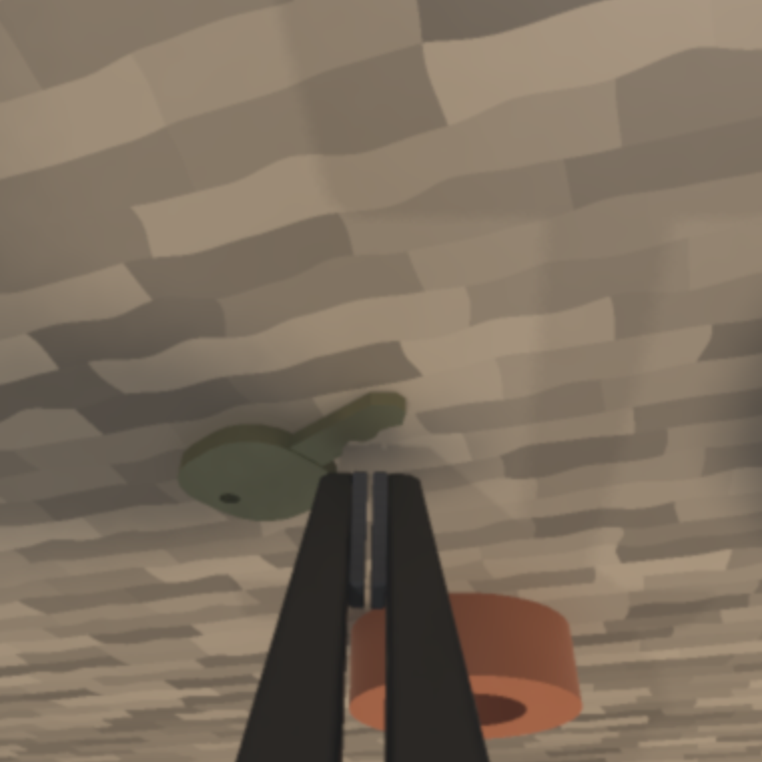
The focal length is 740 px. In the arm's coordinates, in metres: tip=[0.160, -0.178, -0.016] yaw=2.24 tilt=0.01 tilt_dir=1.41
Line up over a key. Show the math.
Key: at (279, 460)
Where the gripper would land: (370, 437)
Offset right in the picture ≈ -0.015 m
Offset up in the picture ≈ -0.002 m
Picture right, in the arm's axes = (cos(yaw), sin(yaw)) = (cos(2.24), sin(2.24)) = (-0.620, 0.784)
Picture up, in the arm's axes = (-sin(yaw), cos(yaw)) = (-0.784, -0.620)
Move = offset right · picture right + offset up · picture up = -0.015 · (-0.620, 0.784) + (-0.002) · (-0.784, -0.620) = (0.011, -0.011) m
Goal = tip + move = (0.160, -0.178) + (0.011, -0.011) = (0.171, -0.189) m
Length of the move = √(0.011² + (-0.011)²) = 0.016 m
Lined up before moving (within 0.02 m)? 0.016 < 0.02, so yes
